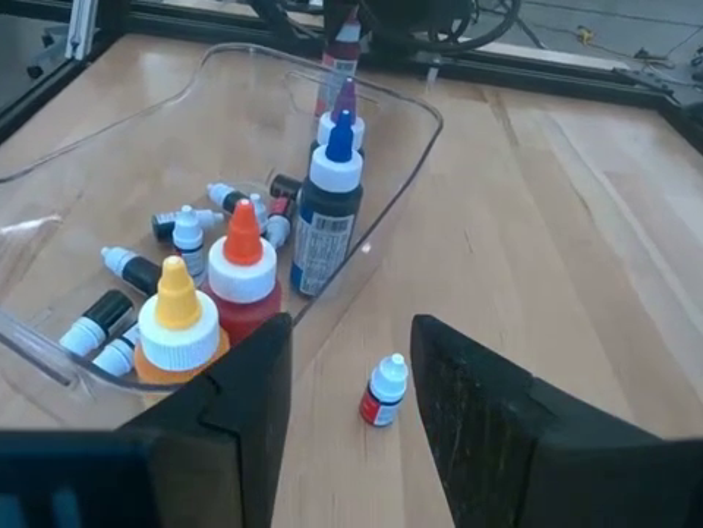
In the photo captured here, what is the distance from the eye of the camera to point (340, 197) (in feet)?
0.844

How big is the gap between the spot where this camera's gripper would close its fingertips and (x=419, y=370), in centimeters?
1.6

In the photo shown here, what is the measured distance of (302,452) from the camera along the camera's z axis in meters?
0.229

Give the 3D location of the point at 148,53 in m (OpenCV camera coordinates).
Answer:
(-0.247, -0.256, 0.556)

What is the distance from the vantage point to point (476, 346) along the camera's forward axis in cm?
9.0

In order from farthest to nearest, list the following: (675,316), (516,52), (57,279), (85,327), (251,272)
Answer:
1. (516,52)
2. (675,316)
3. (57,279)
4. (85,327)
5. (251,272)

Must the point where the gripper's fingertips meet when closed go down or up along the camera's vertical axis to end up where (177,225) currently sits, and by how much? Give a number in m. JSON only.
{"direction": "up", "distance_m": 0.043}

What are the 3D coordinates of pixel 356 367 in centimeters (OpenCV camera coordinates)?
(0.2, 5.9, 27.2)

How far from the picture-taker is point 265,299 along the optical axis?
0.616 feet

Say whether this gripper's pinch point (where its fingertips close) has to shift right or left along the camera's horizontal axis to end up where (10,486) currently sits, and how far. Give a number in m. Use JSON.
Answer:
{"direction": "left", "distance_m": 0.027}

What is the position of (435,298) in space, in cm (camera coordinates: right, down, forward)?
(5.6, 2.3, 32.6)

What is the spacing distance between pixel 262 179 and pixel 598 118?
1.480 ft

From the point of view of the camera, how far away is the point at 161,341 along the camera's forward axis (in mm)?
147

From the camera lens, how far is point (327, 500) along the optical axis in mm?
215

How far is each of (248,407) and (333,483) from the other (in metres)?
0.178

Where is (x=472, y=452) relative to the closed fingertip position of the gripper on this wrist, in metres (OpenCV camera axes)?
(0.018, 0.012, -0.032)

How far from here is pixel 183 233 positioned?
289mm

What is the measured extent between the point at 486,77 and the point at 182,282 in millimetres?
596

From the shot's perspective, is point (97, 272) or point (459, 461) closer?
point (459, 461)

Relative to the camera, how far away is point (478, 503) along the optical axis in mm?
76

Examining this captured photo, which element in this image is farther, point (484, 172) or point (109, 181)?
point (484, 172)

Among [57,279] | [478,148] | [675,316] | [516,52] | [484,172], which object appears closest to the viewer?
[57,279]

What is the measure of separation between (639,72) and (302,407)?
720mm

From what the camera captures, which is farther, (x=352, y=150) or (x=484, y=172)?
(x=484, y=172)

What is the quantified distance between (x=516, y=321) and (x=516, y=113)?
1.146 feet

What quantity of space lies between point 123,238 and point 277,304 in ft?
0.574

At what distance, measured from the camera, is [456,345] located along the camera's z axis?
3.54 inches
